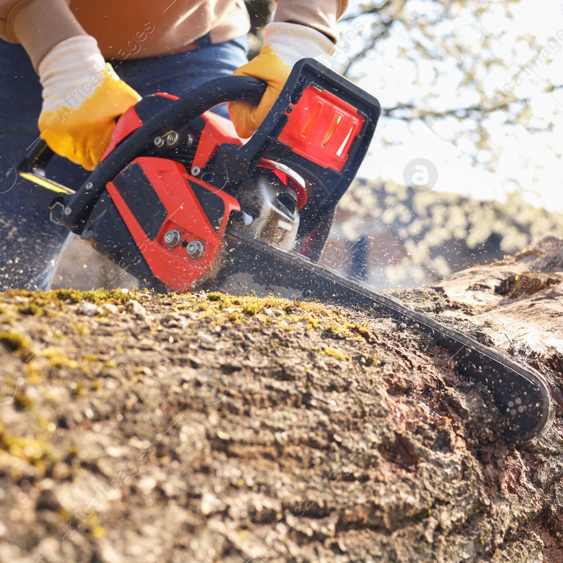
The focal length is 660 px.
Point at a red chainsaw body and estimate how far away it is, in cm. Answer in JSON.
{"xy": [204, 198], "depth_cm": 60.9}
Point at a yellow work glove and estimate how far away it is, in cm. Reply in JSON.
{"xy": [81, 99], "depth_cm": 68.6}
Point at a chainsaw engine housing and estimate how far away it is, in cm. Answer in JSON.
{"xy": [218, 175], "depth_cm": 62.0}
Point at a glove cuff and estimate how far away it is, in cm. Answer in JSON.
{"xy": [70, 73], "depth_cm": 69.1}
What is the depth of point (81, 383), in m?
0.334
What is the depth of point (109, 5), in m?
0.773
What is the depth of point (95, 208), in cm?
68.7
